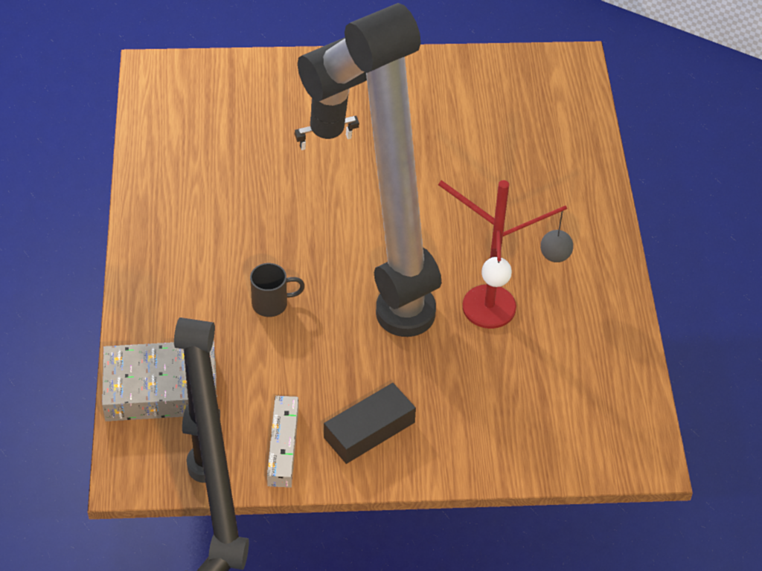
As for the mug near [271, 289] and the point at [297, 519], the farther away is the point at [297, 519].
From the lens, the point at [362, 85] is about 12.4 feet away.
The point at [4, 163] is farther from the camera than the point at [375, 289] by 4.1 feet.
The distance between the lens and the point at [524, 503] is 10.1 feet.
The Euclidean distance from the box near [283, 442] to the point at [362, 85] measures 3.4 feet.
